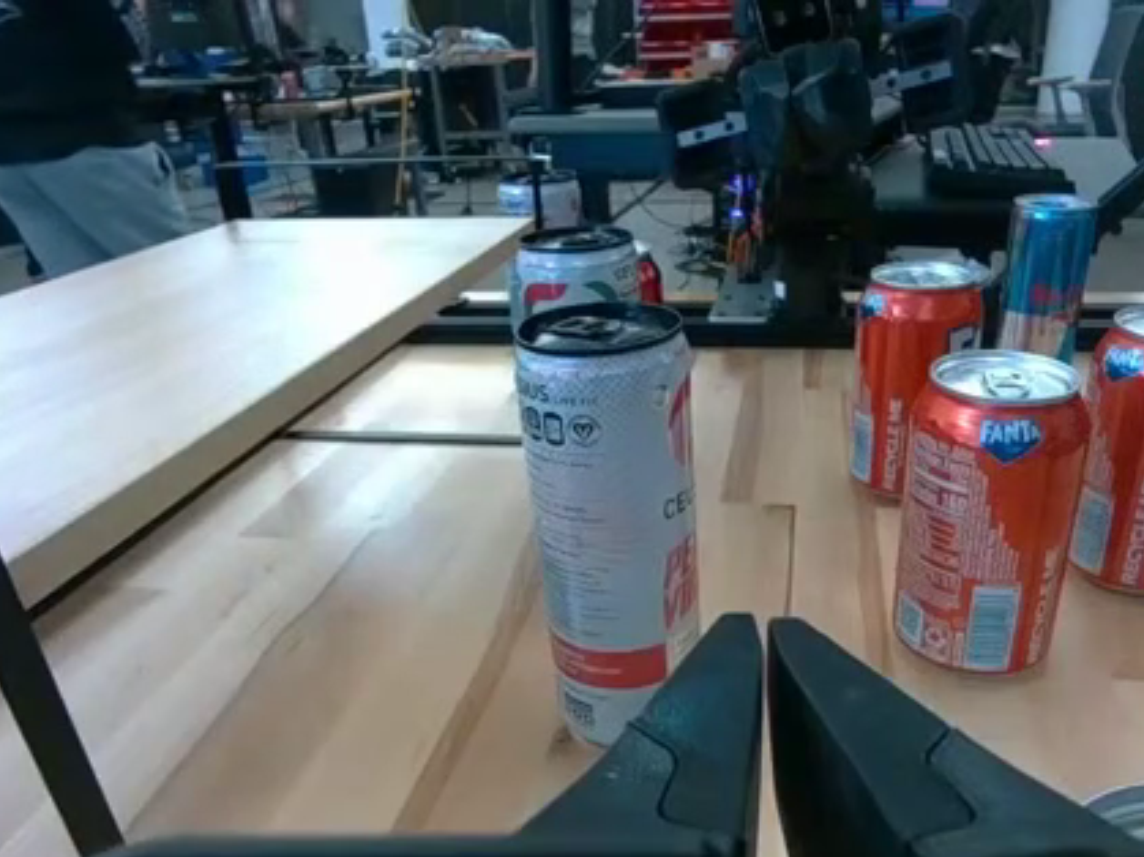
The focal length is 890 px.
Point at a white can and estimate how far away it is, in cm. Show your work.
Position in the image: (602, 519)
Endpoints: (534, 521), (695, 517)
Span in pixels = sqrt((695 - 534)^2 + (521 - 517)^2) = 161 px
Real span: about 5.4 cm
Depth = focal length * real span / span in pixels = 890 * 5.4 / 161 = 29.9 cm
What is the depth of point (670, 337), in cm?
27.5
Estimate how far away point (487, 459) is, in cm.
56.8
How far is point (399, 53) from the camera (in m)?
4.586
